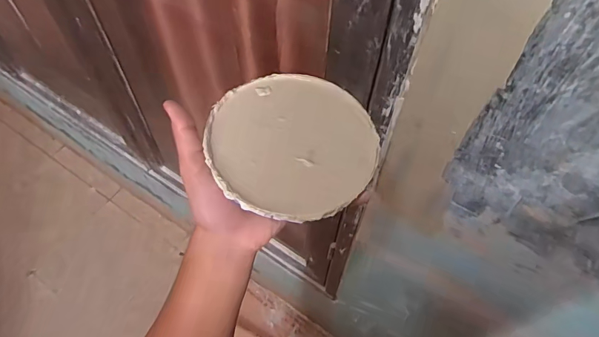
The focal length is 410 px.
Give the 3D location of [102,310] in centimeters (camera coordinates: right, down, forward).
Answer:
(-73.8, 53.2, 155.2)

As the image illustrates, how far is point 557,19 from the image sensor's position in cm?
33.8

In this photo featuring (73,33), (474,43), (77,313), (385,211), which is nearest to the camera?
(474,43)

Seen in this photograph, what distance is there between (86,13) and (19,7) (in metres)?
0.411

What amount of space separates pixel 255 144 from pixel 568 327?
61.4 cm

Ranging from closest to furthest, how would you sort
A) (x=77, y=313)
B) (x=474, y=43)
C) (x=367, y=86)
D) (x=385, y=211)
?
(x=474, y=43), (x=367, y=86), (x=385, y=211), (x=77, y=313)

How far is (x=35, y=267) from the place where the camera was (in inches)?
60.72

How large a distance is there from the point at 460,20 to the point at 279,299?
4.351 feet

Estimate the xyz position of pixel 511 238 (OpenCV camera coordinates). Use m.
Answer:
(0.285, 0.094, 0.558)

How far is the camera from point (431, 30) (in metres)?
0.416

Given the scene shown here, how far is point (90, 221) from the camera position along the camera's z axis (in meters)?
1.685

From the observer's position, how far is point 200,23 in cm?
111.7

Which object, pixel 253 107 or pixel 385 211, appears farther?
pixel 385 211

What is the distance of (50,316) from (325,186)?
1.571m

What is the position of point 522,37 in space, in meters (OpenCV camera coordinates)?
(0.197, -0.115, 0.365)

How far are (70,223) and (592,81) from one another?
1.797 m

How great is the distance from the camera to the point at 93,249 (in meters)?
1.646

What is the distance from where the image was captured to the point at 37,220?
5.504 feet

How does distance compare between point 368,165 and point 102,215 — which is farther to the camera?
point 102,215

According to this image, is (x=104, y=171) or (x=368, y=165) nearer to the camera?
(x=368, y=165)

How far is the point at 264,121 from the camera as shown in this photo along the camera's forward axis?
37.4cm

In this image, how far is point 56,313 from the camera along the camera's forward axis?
59.35 inches

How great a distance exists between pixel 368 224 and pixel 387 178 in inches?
6.44
